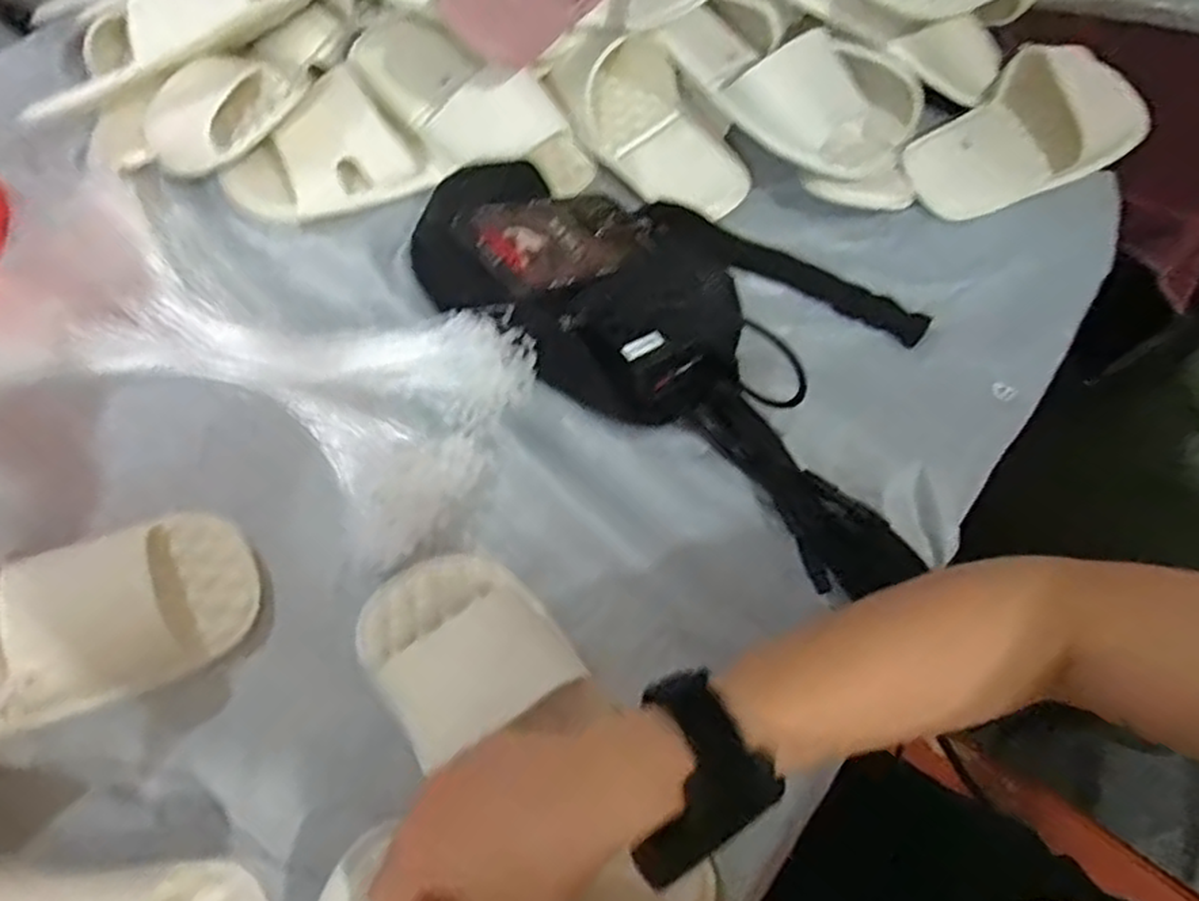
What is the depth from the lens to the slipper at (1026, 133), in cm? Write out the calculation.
Opposite edges: (938, 216), (1112, 67)
Physical size across the view ≈ 18.2 cm
Size in pixels = √((1112 − 938)² + (216 − 67)²) = 229 px
Focal length ≈ 760 px
Distance from the camera = focal length × physical size / size in pixels = 760 × 18.2 / 229 = 60.4 cm
